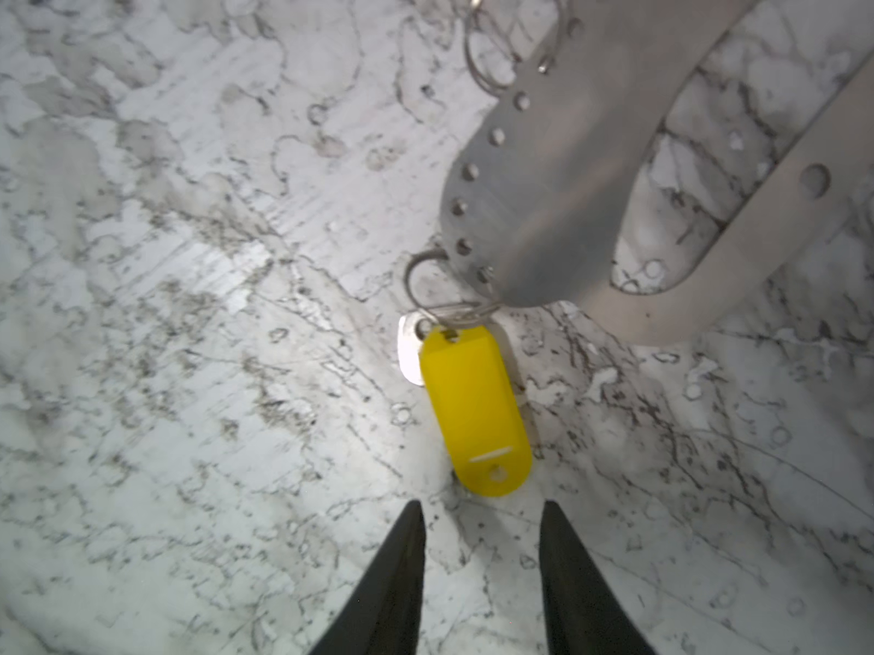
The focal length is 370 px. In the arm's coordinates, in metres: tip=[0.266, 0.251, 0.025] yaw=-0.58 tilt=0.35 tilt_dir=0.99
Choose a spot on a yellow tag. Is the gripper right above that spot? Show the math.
Yellow tag: pixel (474, 408)
Going straight down, the gripper lands at: (479, 502)
Error right in the picture ≈ -0.002 m
Error up in the picture ≈ 0.026 m
Picture right, in the arm's axes = (cos(yaw), sin(yaw)) = (cos(-0.58), sin(-0.58)) = (0.836, -0.548)
Picture up, in the arm's axes = (-sin(yaw), cos(yaw)) = (0.548, 0.836)
Move = error right · picture right + error up · picture up = -0.002 · (0.836, -0.548) + 0.026 · (0.548, 0.836) = (0.013, 0.023) m
Target = tip + move = (0.266, 0.251) + (0.013, 0.023) = (0.279, 0.274) m
Distance to move = √(0.013² + 0.023²) = 0.026 m
Lined up (within 0.02 m)? 0.026 ≥ 0.02, so no
